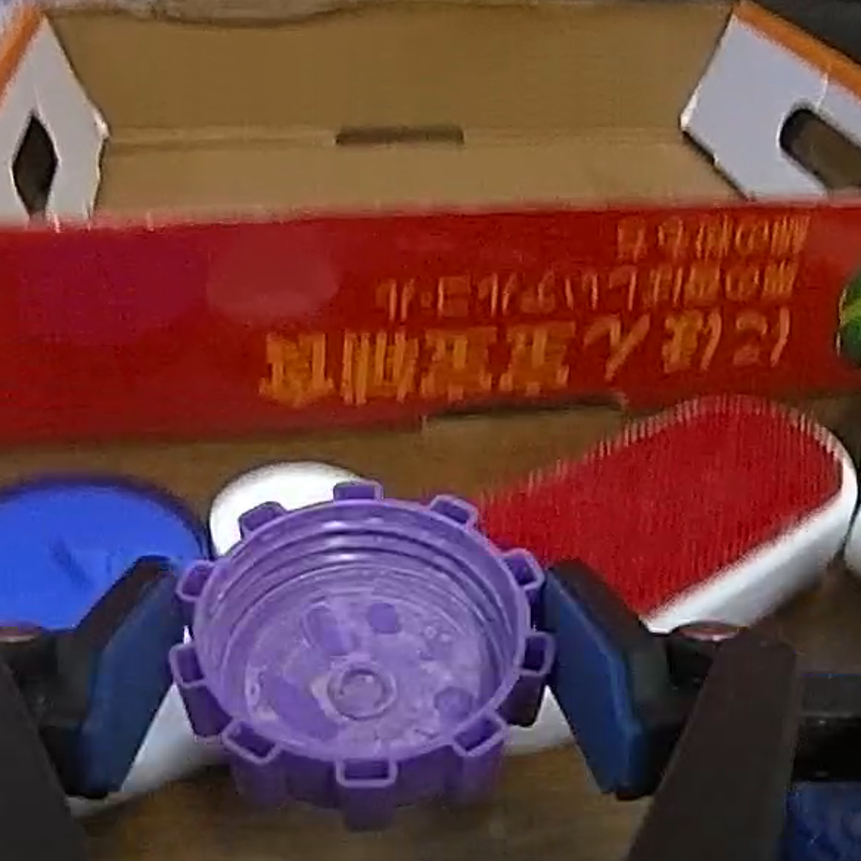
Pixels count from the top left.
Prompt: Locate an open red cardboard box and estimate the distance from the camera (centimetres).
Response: (462, 333), 29.4 centimeters

